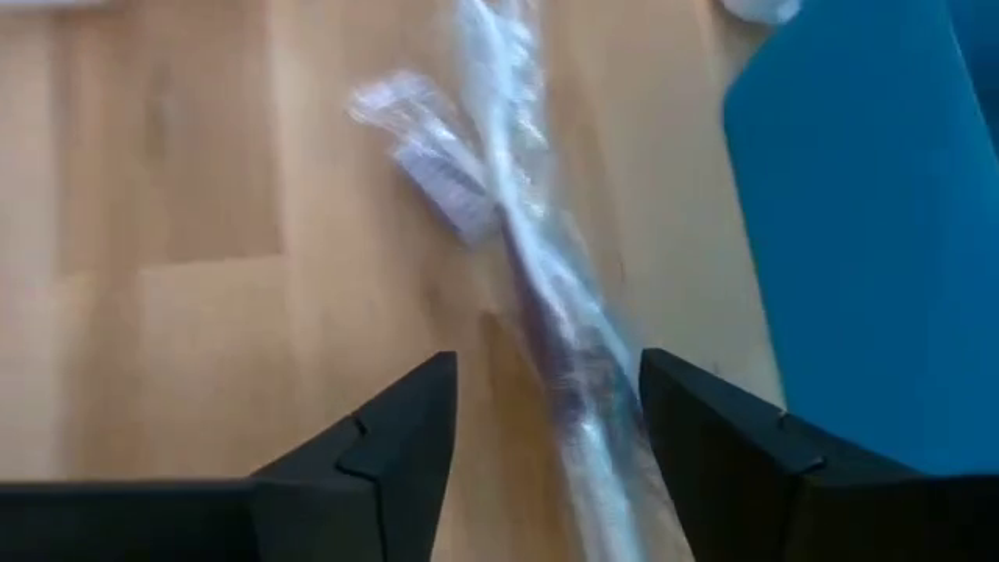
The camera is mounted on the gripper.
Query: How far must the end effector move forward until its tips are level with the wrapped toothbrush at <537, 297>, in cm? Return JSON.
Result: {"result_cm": 2.5}
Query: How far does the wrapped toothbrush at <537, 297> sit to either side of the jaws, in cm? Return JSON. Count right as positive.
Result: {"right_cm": -0.3}
